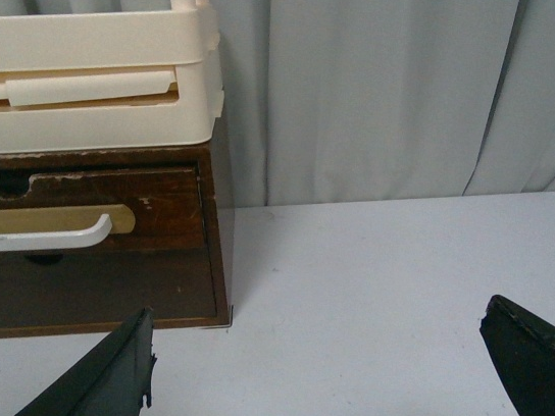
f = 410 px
Question: How far does the spot at pixel (94, 392) sit from the spot at pixel (199, 111) (millimeters)?
Answer: 297

Question: How far does the spot at pixel (165, 294) sit from the spot at pixel (263, 85) (millimeters)?
Answer: 321

Question: How far does the spot at pixel (9, 152) sit from the spot at pixel (62, 98) (millimeters)?
Answer: 71

Question: the spot at pixel (199, 111) further than 210 mm from cam
True or false?
Answer: True.

Question: Camera-to-spot at pixel (241, 307) range (millimeters)?
Answer: 486

